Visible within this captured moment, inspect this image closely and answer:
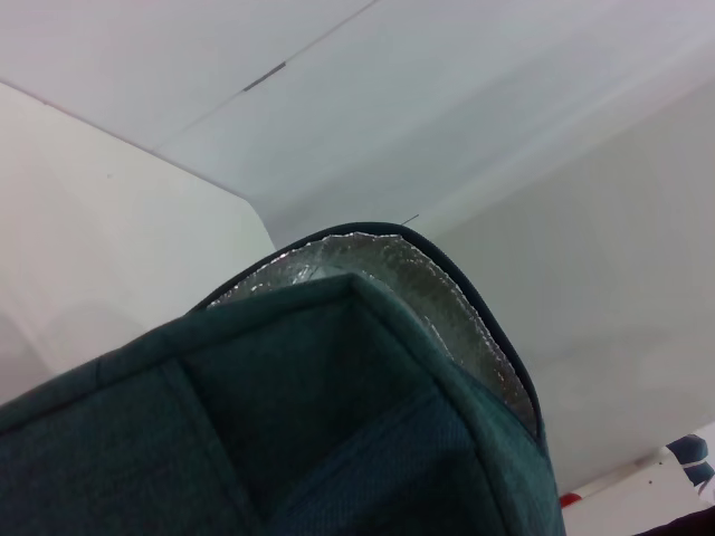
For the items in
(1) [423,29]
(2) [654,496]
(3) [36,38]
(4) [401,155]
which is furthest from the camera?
(2) [654,496]

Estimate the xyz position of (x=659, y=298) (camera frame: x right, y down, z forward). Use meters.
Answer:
(0.630, 0.057, 1.399)

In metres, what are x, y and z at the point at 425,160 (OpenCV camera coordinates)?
(0.105, -0.155, 0.951)

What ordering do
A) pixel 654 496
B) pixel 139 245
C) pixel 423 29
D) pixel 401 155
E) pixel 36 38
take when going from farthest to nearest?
pixel 654 496, pixel 401 155, pixel 423 29, pixel 139 245, pixel 36 38

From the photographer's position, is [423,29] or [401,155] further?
[401,155]

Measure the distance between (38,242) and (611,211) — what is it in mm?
1254

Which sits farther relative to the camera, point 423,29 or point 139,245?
point 423,29

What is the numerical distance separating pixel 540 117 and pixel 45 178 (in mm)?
790

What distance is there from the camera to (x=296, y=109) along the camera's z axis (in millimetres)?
640

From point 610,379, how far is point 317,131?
984mm

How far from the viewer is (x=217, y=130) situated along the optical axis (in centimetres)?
60.6

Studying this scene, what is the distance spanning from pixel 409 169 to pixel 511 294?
576 mm

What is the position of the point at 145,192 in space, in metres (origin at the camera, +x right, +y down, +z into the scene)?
(-0.162, -0.062, 0.542)

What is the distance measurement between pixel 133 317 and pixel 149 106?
0.190m

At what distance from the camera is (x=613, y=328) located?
141.2cm

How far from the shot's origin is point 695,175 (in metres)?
1.381

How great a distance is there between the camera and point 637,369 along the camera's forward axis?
1410 millimetres

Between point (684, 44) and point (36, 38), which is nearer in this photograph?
point (36, 38)

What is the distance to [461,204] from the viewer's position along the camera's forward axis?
50.91 inches

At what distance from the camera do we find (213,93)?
21.65 inches

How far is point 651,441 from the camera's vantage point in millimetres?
1411

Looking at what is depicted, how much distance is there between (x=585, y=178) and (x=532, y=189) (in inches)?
4.26

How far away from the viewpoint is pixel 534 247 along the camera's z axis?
56.12 inches
